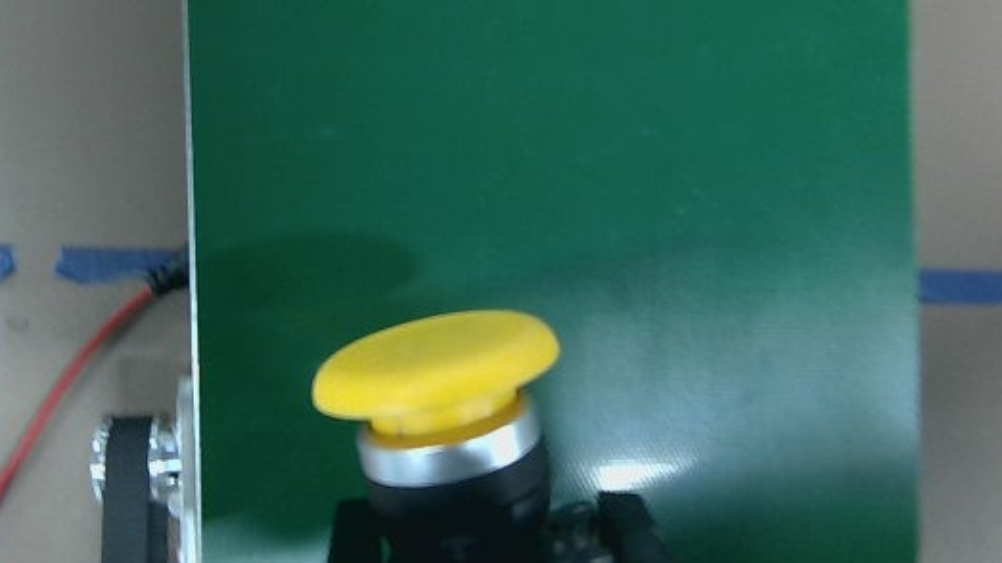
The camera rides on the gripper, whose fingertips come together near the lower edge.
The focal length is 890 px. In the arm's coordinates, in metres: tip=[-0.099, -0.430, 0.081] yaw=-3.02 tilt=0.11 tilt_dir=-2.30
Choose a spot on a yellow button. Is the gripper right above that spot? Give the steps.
Yellow button: pixel (435, 374)
Going straight down, the gripper lands at: (485, 551)
Offset right in the image: about -0.012 m
Offset up in the image: about 0.038 m
Image right, in the arm's axes = (cos(yaw), sin(yaw)) = (cos(-3.02), sin(-3.02)) = (-0.993, -0.121)
Image up, in the arm's axes = (-sin(yaw), cos(yaw)) = (0.121, -0.993)
Move = offset right * image right + offset up * image up = -0.012 * (-0.993, -0.121) + 0.038 * (0.121, -0.993) = (0.017, -0.036) m
Goal = tip + move = (-0.099, -0.430) + (0.017, -0.036) = (-0.082, -0.466) m
Distance to move = sqrt(0.017^2 + (-0.036)^2) = 0.040 m
Lined up (within 0.02 m)? 0.040 >= 0.02, so no
